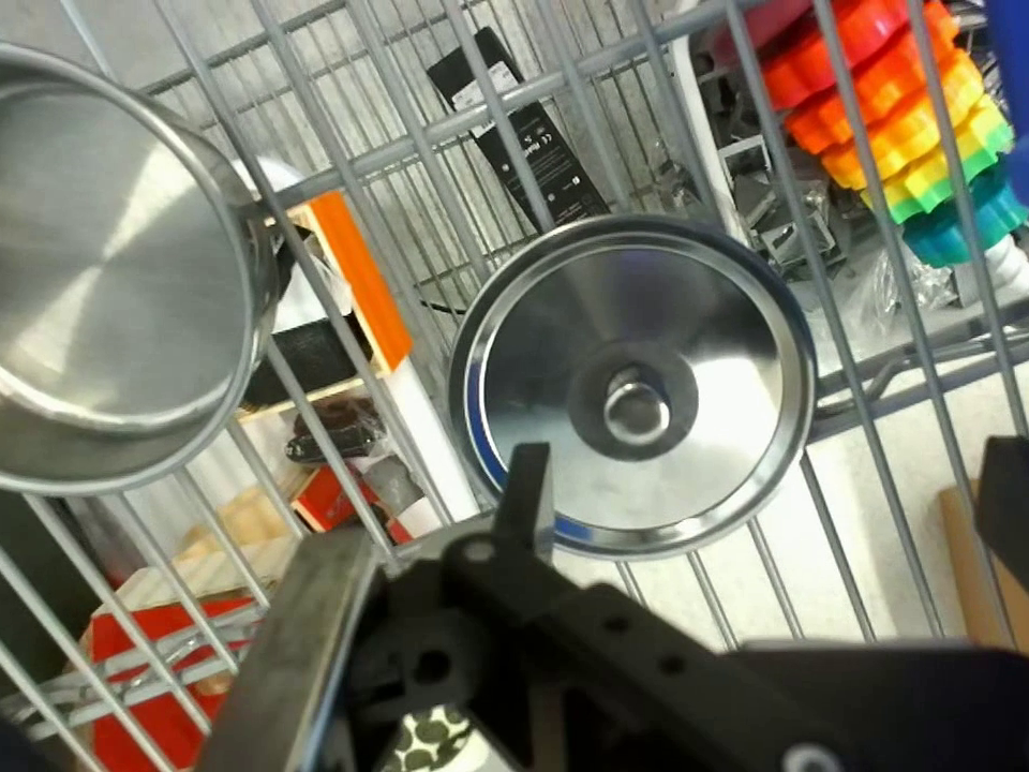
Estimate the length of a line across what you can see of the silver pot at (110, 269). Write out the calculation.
Real size ≈ 9.3 cm
Edge pixels: (109, 83), (109, 490)
Size in the image = 490 − 83 = 407 px
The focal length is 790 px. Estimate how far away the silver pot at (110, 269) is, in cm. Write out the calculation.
Distance = focal length × real size ÷ size in the image = 790 × 9.3 ÷ 407 = 18.1 cm
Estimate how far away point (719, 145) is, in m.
0.65
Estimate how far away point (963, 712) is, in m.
0.09
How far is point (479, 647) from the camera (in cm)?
10.7
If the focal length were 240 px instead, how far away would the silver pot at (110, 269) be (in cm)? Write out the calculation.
Distance = focal length × real size ÷ size in the image = 240 × 9.3 ÷ 407 = 5.5 cm
